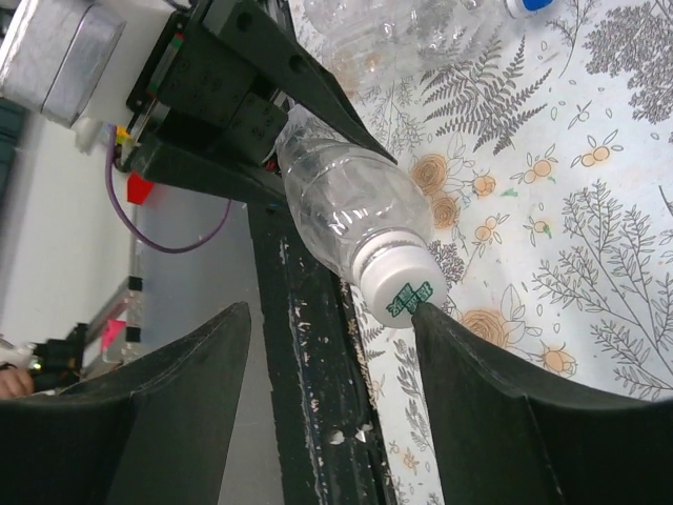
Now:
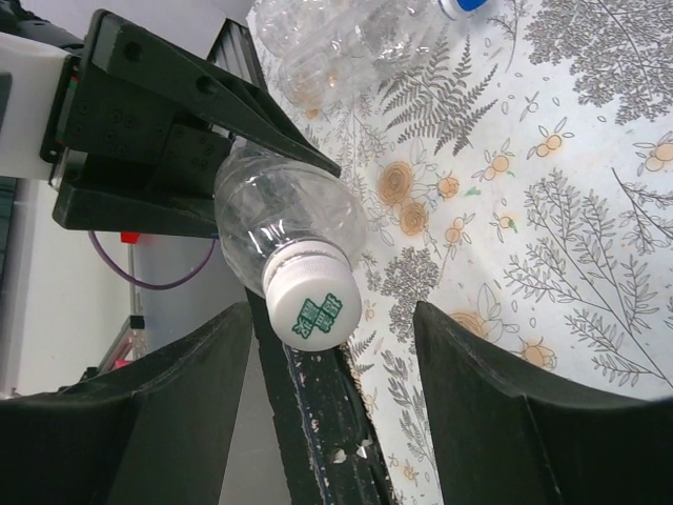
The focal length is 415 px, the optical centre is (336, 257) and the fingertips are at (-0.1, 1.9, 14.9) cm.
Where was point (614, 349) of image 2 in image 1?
[638, 363]
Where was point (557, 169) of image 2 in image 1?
[601, 181]
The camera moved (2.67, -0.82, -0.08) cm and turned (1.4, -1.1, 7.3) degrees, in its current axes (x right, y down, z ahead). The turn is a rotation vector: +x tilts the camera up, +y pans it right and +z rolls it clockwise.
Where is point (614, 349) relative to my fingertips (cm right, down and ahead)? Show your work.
In image 1: (638, 363)
Lens distortion: small
Without the rotation = (638, 363) rotated by (-1.4, 1.1, -7.3) degrees = (664, 335)
Parallax in x = 664 − 614 = 50 px
Pixels from centre = 664 − 336 = 328 px
Depth = (focal length × move right − pixels from centre × move ahead) / parallax = (415 × 2.67 − 328 × (-0.08)) / 50 = (1108.05 − (-26.24)) / 50 = 1134.29 / 50 = 22.7 cm
Right of the camera ≈ 15.4 cm
Down from the camera ≈ 5.2 cm
From the fingertips = (right, down, depth) − fingertips = (15.4, 5.2, 22.7) − (-0.1, 1.9, 14.9) = (15.5, 3.3, 7.8) cm
Between the fingers? no
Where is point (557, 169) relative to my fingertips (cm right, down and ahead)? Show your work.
In image 1: (601, 181)
Lens distortion: small
Without the rotation = (601, 181) rotated by (-1.4, 1.1, -7.3) degrees = (600, 157)
Parallax in x = 600 − 557 = 43 px
Pixels from centre = 600 − 336 = 264 px
Depth = (focal length × move right − pixels from centre × move ahead) / parallax = (415 × 2.67 − 264 × (-0.08)) / 43 = (1108.05 − (-21.12)) / 43 = 1129.17 / 43 = 26.3 cm
Right of the camera ≈ 14.2 cm
Down from the camera ≈ -5.6 cm
From the fingertips = (right, down, depth) − fingertips = (14.2, -5.6, 26.3) − (-0.1, 1.9, 14.9) = (14.3, -7.5, 11.4) cm
Between the fingers? no
